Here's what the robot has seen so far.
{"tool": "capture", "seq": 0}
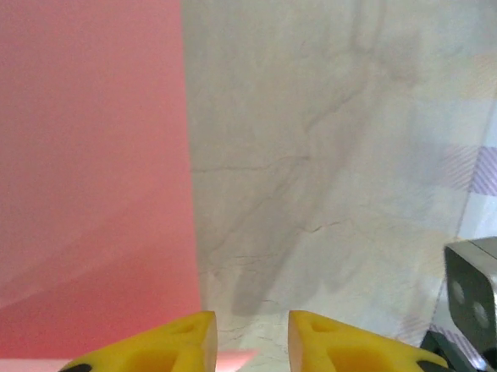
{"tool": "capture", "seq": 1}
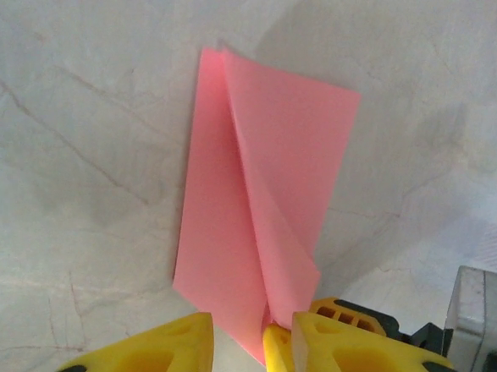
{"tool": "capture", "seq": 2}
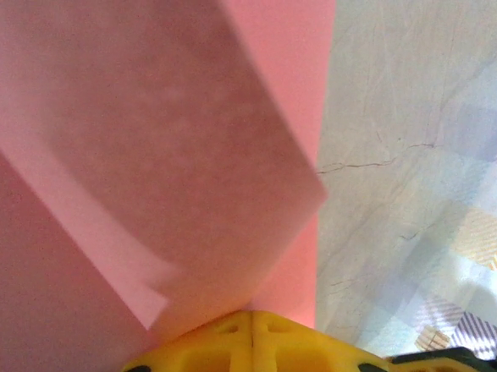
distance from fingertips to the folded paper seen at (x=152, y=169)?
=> ~5.7 cm
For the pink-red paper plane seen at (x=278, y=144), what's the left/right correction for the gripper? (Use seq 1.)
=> right: 1.4 cm
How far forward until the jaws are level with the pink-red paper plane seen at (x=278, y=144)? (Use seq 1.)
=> ~9.2 cm
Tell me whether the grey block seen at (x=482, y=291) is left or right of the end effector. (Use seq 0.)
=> right
